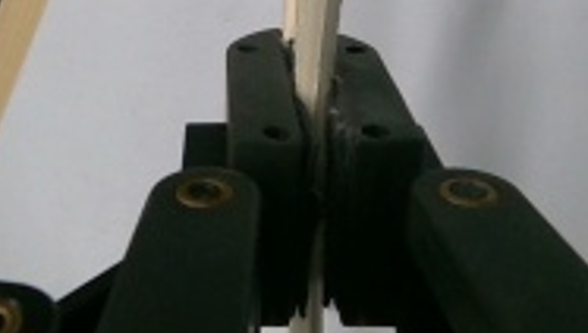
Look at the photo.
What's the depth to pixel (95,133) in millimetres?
314 mm
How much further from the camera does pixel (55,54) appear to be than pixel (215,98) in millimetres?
83 mm
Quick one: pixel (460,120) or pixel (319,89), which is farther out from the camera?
pixel (460,120)
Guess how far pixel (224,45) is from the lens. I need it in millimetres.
267 mm
